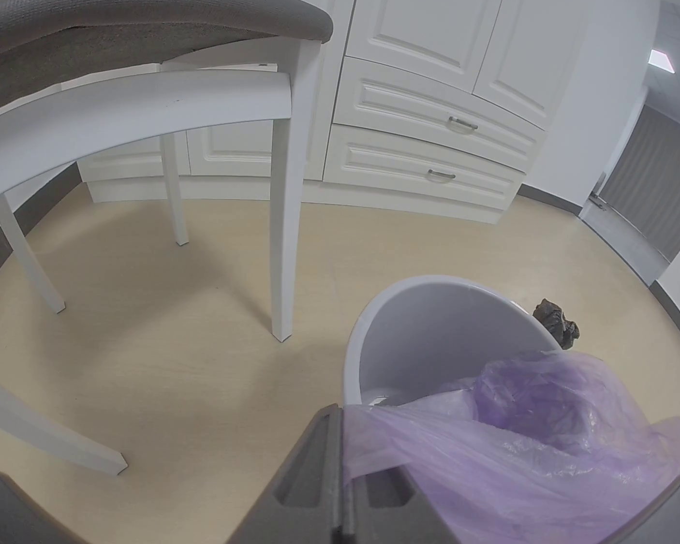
Input: Which is the more faraway one, the spot at pixel 373,329 or the spot at pixel 334,383? Answer in a sentence.
Output: Of the pair the spot at pixel 373,329 and the spot at pixel 334,383, the one farther out is the spot at pixel 334,383.
Input: What depth would a depth sensor at the camera report for the spot at pixel 244,213 in metres? Round it. Answer in a sentence.
Output: From the viewpoint of this photo, the spot at pixel 244,213 is 0.70m away.
Input: Out of the spot at pixel 478,350 and the spot at pixel 424,73, which one is the farther away? Answer in a sentence.
Output: Of the spot at pixel 478,350 and the spot at pixel 424,73, the more distant from the viewpoint is the spot at pixel 424,73.
Input: From the camera, how far is the spot at pixel 365,297 in metres? Round it. Answer in a sentence.
Output: In camera coordinates, the spot at pixel 365,297 has a depth of 0.54m.
Input: In this picture, how far from the camera is the spot at pixel 276,455 in metres? Round it. Answer in a sentence.
Output: The photo places the spot at pixel 276,455 at a depth of 0.28m.
